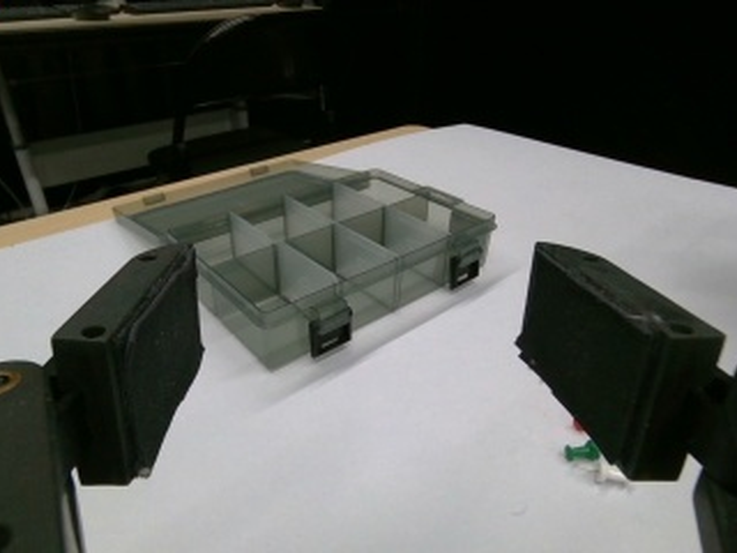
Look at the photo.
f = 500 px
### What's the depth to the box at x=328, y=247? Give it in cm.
~35 cm

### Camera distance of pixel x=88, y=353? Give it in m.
~0.07 m

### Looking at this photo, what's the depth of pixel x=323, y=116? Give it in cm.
~117 cm

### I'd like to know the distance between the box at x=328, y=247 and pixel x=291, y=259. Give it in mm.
~45 mm

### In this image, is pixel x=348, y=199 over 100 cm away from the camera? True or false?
false

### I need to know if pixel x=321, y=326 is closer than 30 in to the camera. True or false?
true

